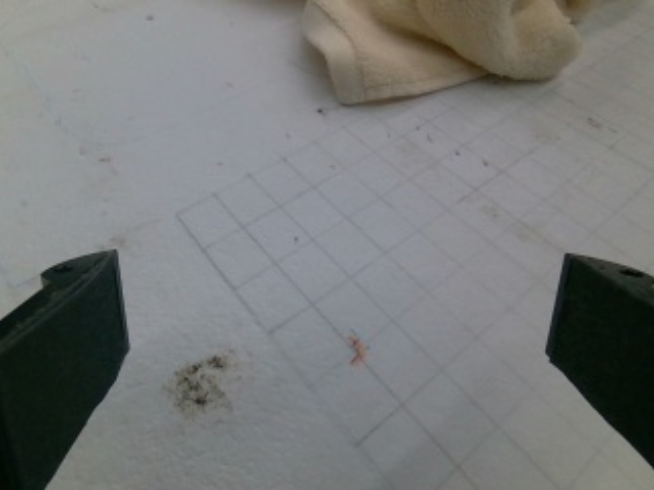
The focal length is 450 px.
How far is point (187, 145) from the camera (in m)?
0.223
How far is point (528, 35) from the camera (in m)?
0.242
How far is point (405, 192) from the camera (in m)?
0.205
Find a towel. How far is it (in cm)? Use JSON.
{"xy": [405, 47], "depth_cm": 24.9}
